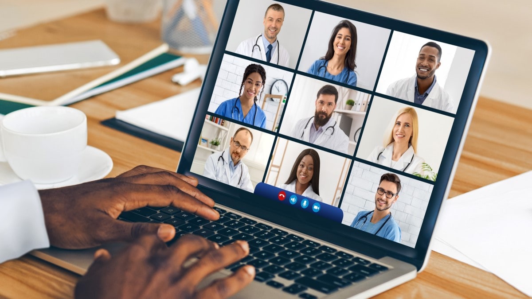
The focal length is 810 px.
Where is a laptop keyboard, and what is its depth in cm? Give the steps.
Position in the image: (269, 251)
Endpoints: (123, 213), (385, 270)
Size in pixels = √((385 − 123)² + (270 − 213)²) = 268 px
Real size ≈ 24.0 cm
Distance = focal length × real size / size in pixels = 810 × 24.0 / 268 = 72.5 cm
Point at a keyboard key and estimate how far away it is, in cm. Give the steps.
Position in the image: (317, 285)
Endpoints: (295, 279), (336, 290)
Size in pixels = √((336 − 295)² + (290 − 279)²) = 42 px
Real size ≈ 3.5 cm
Distance = focal length × real size / size in pixels = 810 × 3.5 / 42 = 67.5 cm
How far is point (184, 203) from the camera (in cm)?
76.5
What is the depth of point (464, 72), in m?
0.75
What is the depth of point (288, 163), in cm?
79.3
